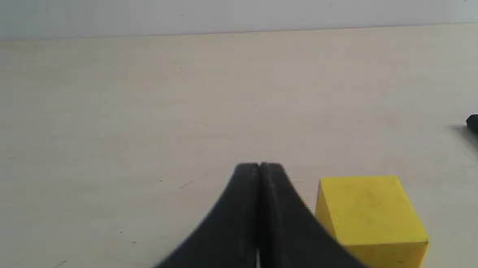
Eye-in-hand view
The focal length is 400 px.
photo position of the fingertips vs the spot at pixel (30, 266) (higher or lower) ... Higher
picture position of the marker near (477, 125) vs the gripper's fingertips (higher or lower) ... Higher
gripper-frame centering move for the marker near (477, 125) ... Right: 0.23 m, down: 0.12 m
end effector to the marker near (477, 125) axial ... 0.29 m
